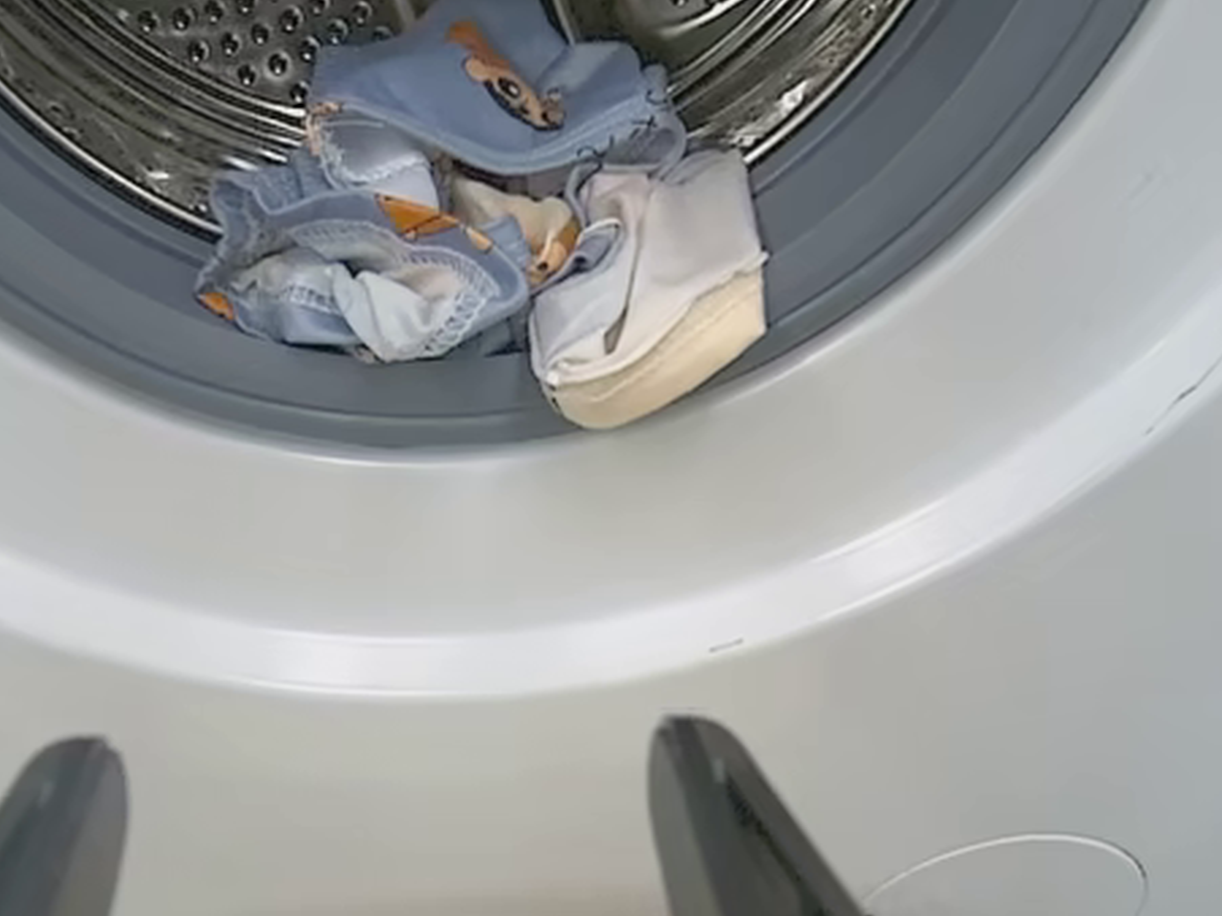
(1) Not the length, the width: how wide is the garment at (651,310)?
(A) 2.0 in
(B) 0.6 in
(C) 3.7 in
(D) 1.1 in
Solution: A
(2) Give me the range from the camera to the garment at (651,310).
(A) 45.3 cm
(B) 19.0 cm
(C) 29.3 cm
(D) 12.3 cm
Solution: C
